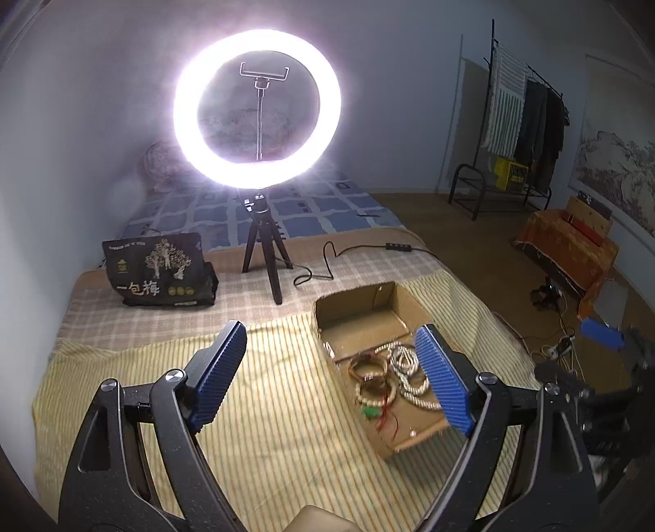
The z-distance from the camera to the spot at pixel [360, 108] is 154.9 cm.
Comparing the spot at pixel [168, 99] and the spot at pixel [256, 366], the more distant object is the spot at pixel [168, 99].
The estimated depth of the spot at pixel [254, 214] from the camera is 42.9 cm.
